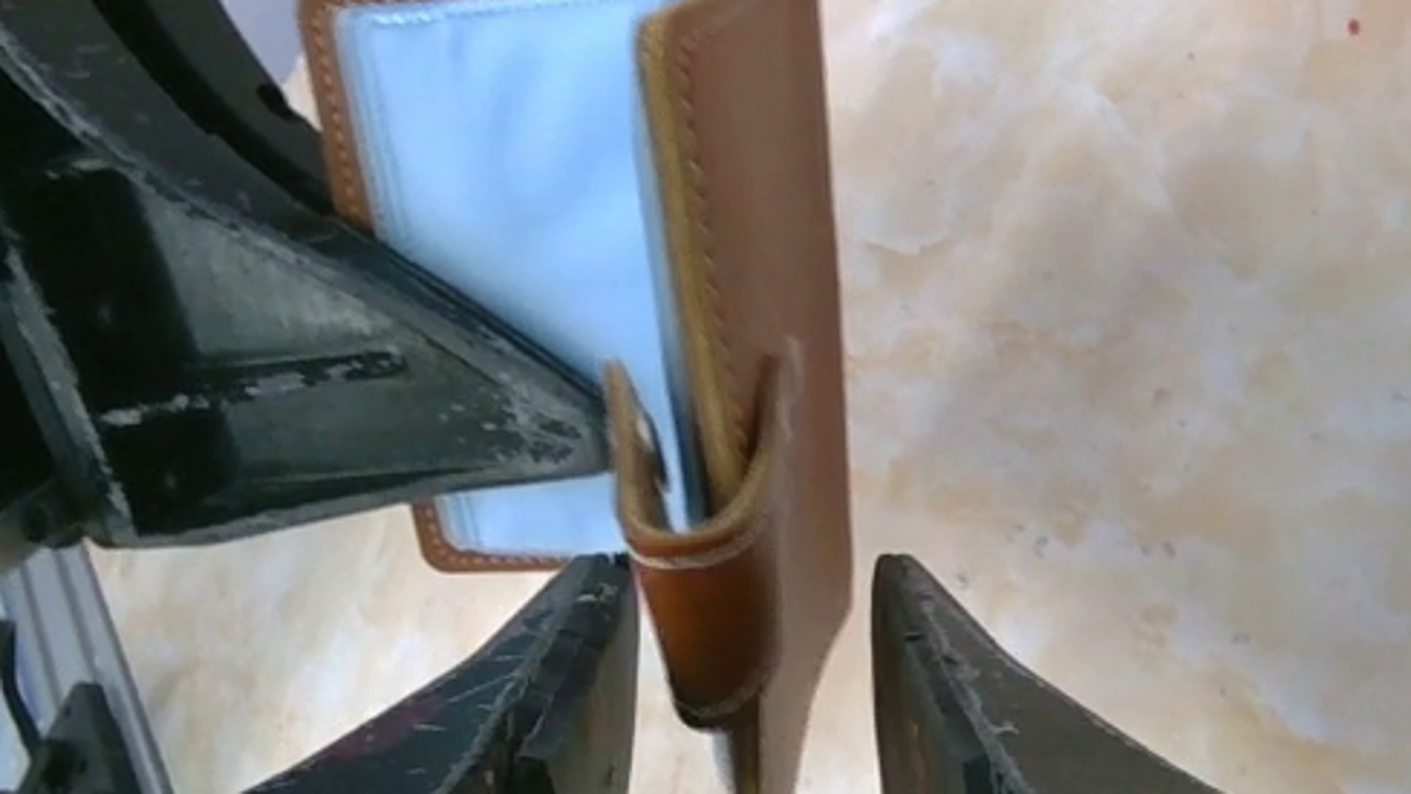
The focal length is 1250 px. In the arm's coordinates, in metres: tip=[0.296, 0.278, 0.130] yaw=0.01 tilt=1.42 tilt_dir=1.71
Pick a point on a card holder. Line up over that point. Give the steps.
Card holder: at (656, 154)
Going straight down, the gripper lands at: (1169, 759)
Error right in the picture ~ 0.026 m, ignoring height (the point only appears left of the landing spot because of the viewpoint)
Error up in the picture ~ 0.023 m
Picture right, in the arm's axes = (cos(yaw), sin(yaw)) = (cos(0.01), sin(0.01)) = (1.000, 0.010)
Picture up, in the arm's axes = (-sin(yaw), cos(yaw)) = (-0.010, 1.000)
Move = error right * picture right + error up * picture up = 0.026 * (1.000, 0.010) + 0.023 * (-0.010, 1.000) = (0.026, 0.023) m
New position = tip + move = (0.296, 0.278) + (0.026, 0.023) = (0.322, 0.301) m
Length of the move = sqrt(0.026**2 + 0.023**2) = 0.035 m
Already lined up (within 0.02 m)? 0.035 >= 0.02, so no
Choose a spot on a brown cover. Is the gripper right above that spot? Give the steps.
Brown cover: at (748, 581)
Going straight down, the gripper lands at: (1169, 759)
Error right in the picture ~ 0.019 m, ignoring height (the point only appears left of the landing spot because of the viewpoint)
Error up in the picture ~ -0.011 m, ignoring height (the point only appears above the landing spot because of the viewpoint)
Picture right, in the arm's axes = (cos(yaw), sin(yaw)) = (cos(0.01), sin(0.01)) = (1.000, 0.010)
Picture up, in the arm's axes = (-sin(yaw), cos(yaw)) = (-0.010, 1.000)
Move = error right * picture right + error up * picture up = 0.019 * (1.000, 0.010) + (-0.011) * (-0.010, 1.000) = (0.019, -0.011) m
New position = tip + move = (0.296, 0.278) + (0.019, -0.011) = (0.315, 0.267) m
Length of the move = sqrt(0.019**2 + (-0.011)**2) = 0.022 m
Lined up (within 0.02 m)? 0.022 >= 0.02, so no
